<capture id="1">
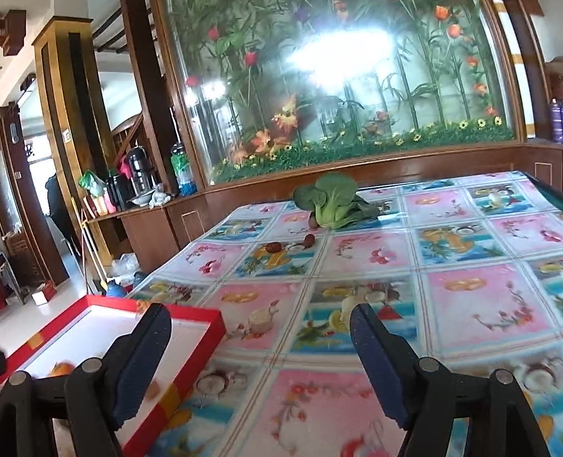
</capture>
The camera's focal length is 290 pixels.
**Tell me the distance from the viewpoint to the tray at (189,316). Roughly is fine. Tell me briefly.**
Close to 0.3 meters.

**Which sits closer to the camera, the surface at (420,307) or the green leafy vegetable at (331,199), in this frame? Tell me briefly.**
The surface at (420,307) is nearer.

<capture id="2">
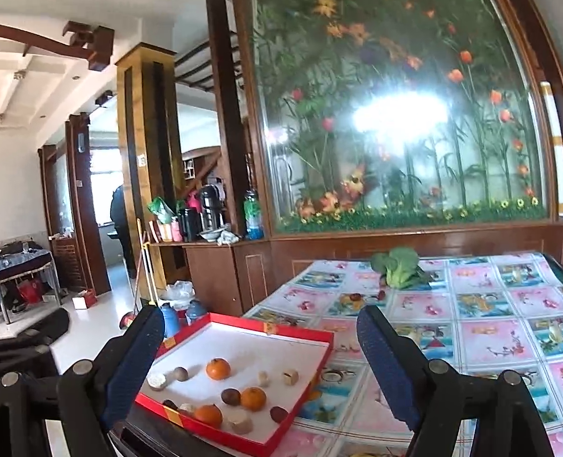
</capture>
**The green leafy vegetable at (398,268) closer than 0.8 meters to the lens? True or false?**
true

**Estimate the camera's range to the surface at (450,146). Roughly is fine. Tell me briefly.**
Its depth is about 1.3 meters.

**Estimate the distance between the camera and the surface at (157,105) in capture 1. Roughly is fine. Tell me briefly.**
Approximately 1.5 meters.

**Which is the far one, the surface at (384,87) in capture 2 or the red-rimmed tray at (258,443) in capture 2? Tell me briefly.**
The surface at (384,87) in capture 2 sits farther back.

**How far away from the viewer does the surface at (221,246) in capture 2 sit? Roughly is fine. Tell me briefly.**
The depth is 1.7 meters.

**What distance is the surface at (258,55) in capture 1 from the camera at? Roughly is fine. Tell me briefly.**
Somewhere near 1.3 meters.

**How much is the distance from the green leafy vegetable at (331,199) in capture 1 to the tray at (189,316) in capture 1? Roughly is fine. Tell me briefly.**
The distance is about 0.3 meters.

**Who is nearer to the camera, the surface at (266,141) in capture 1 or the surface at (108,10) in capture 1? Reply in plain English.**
The surface at (266,141) in capture 1, by the look of it.

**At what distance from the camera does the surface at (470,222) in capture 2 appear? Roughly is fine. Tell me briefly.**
It's about 1.3 meters away.

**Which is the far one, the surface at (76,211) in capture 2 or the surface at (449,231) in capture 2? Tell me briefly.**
The surface at (76,211) in capture 2.

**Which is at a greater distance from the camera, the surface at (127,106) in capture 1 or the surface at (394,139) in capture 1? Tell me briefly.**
The surface at (127,106) in capture 1 lies farther out.

